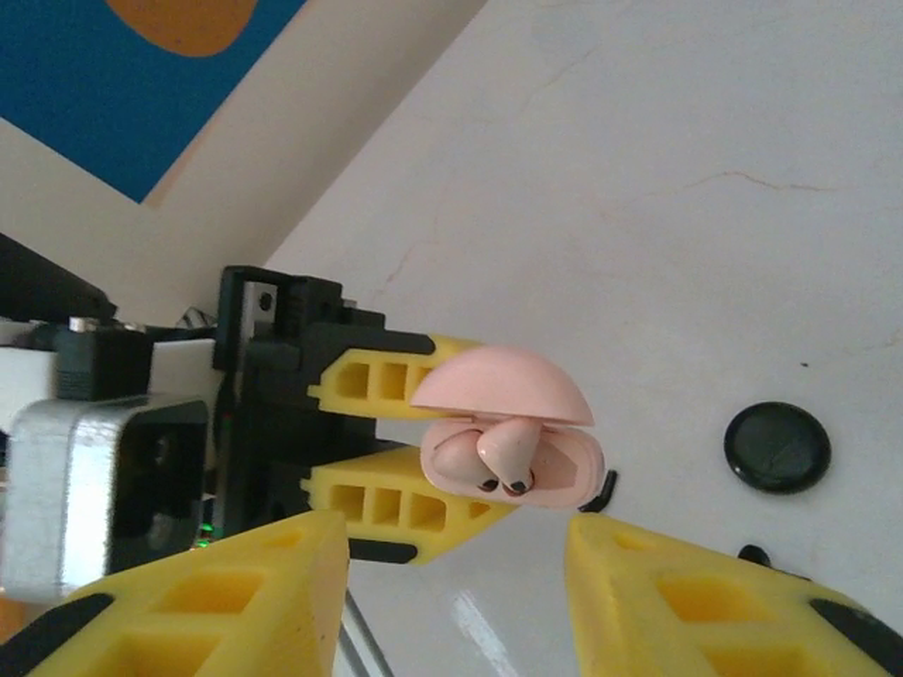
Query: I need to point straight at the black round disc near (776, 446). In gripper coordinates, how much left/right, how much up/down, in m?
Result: 0.168 m to the right, 0.107 m down
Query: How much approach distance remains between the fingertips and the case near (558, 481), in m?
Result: 0.025 m
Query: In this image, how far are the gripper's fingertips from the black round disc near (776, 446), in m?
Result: 0.258 m
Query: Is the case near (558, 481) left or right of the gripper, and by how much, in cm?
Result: 2.2 cm to the right
